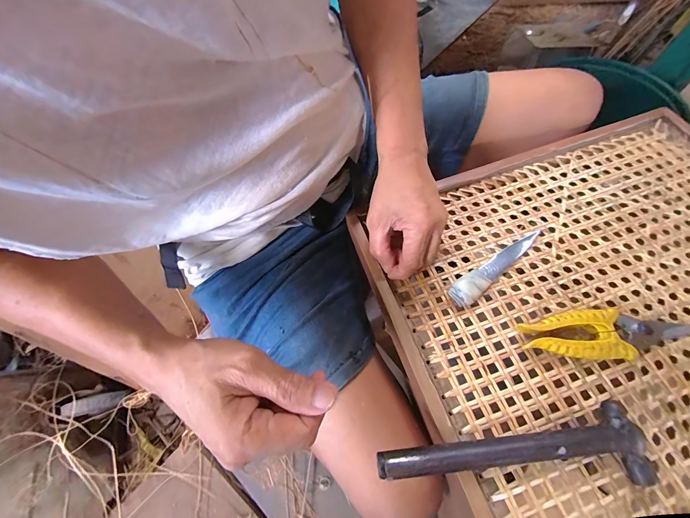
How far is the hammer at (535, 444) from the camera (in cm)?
25.4
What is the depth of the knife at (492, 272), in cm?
33.3
